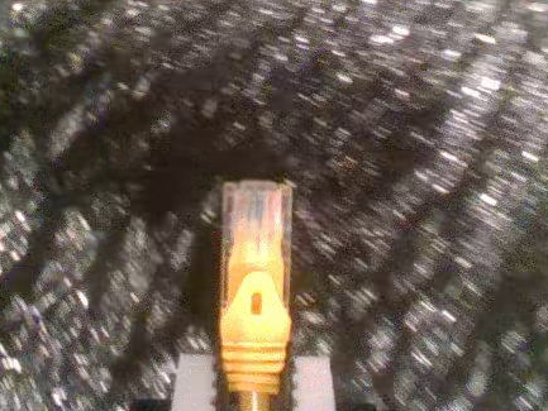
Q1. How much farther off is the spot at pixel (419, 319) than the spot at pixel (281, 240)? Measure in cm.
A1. 3.0

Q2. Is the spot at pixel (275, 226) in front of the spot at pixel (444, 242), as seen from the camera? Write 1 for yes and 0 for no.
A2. 1

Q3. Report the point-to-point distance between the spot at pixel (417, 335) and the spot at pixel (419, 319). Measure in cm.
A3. 0.4

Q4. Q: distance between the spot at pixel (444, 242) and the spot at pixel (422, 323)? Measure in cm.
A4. 1.9

